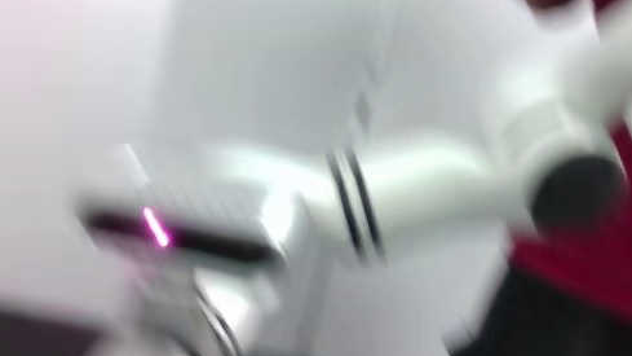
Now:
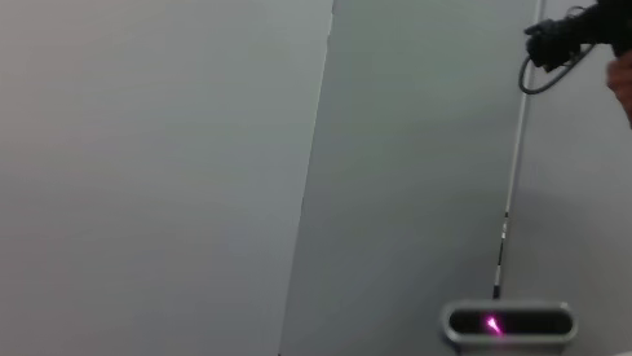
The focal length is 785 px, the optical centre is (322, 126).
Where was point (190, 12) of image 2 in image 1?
out of view
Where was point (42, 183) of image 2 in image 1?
out of view
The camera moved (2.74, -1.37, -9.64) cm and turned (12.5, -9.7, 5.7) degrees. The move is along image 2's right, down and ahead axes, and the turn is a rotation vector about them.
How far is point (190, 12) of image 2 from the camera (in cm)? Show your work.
Same point in image 1: out of view, so can't triangulate
Depth: about 89.9 cm
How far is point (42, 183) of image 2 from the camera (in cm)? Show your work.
Same point in image 1: out of view, so can't triangulate
Depth: about 87.6 cm
